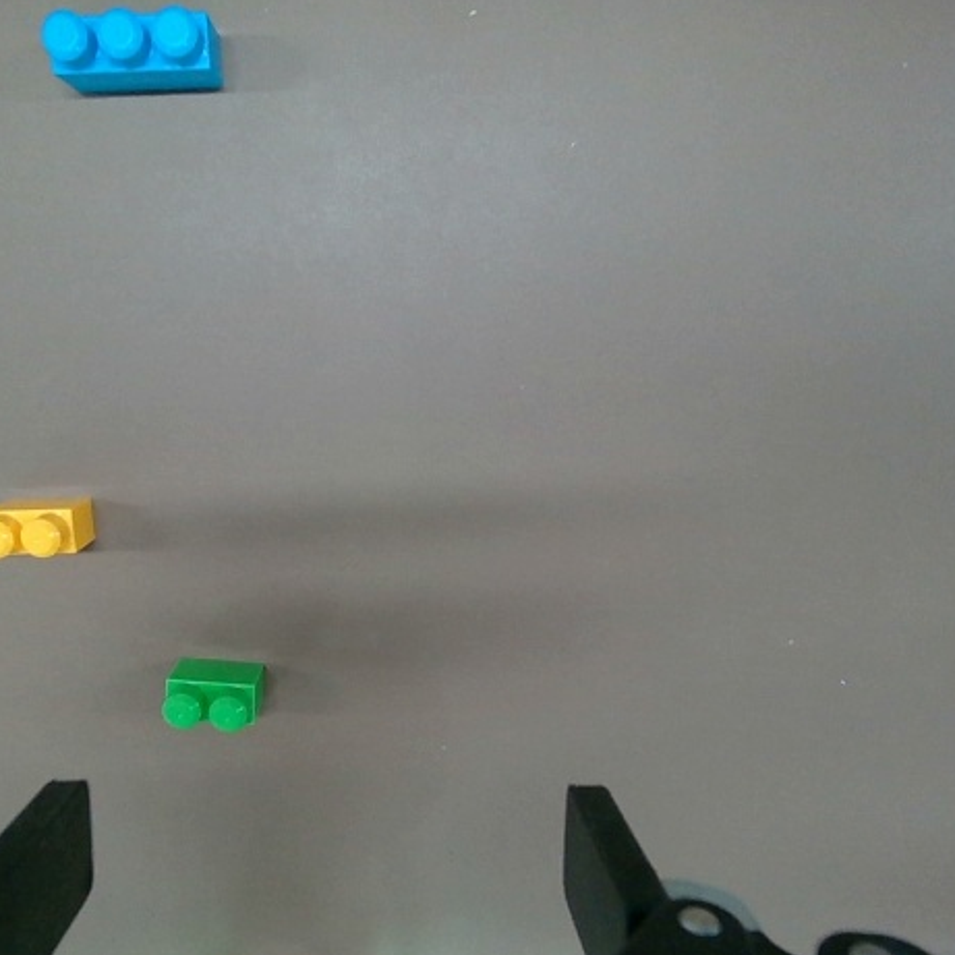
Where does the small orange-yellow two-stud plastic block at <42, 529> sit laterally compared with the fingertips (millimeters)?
212 millimeters to the left, approximately.

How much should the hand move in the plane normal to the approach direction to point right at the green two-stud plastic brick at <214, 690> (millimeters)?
It's 107 millimeters to the left and 106 millimeters down.

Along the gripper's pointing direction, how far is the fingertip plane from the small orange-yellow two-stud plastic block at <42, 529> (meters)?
0.358 meters or so.

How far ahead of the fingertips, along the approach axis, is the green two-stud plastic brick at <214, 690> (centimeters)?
About 38.4 centimeters along the axis.

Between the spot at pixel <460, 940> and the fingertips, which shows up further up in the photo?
The fingertips are further up in the photo.

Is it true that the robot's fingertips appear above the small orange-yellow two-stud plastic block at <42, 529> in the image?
No.

